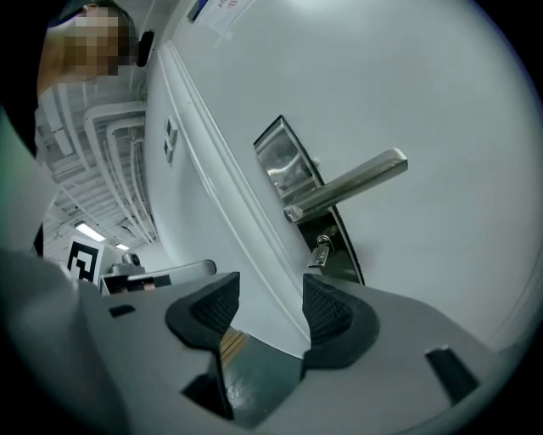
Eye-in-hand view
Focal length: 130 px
### Locate a key with one point.
(321, 252)

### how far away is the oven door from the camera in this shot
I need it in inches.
oven door not visible

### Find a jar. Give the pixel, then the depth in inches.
can't see any jar

